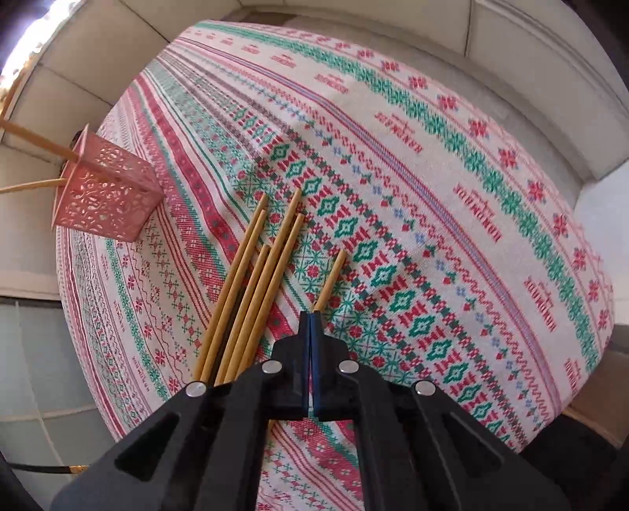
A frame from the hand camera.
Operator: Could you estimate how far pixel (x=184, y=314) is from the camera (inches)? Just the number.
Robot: 6.7
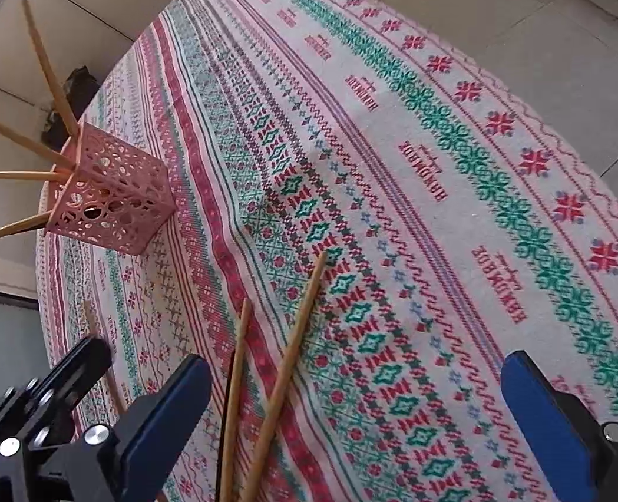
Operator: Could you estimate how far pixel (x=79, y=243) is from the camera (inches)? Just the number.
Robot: 15.9
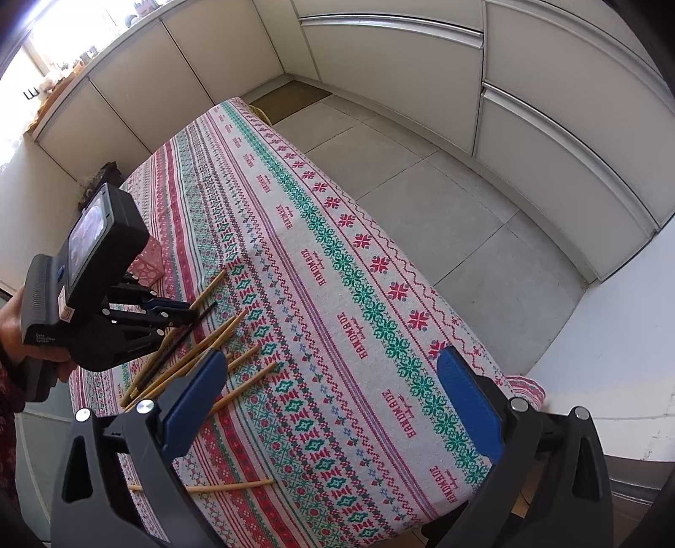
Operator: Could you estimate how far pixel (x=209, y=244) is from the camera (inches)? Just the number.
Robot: 11.2
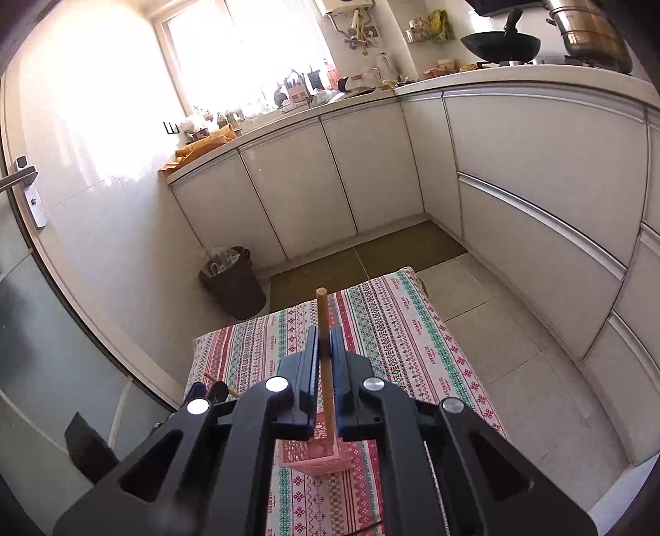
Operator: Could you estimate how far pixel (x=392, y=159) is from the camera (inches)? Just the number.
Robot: 45.1
